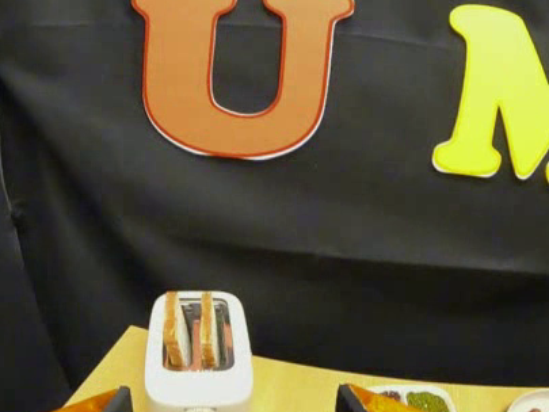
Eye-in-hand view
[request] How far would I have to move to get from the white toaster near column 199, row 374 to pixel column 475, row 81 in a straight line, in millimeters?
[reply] 560mm
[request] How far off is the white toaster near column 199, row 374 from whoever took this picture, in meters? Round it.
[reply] Maybe 0.41m.
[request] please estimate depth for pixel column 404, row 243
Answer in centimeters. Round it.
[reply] I'd say 65cm.
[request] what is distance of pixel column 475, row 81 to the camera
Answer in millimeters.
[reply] Roughly 553mm.
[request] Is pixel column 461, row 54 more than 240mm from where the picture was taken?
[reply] Yes.
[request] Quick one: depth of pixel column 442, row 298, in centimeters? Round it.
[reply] The depth is 67cm.
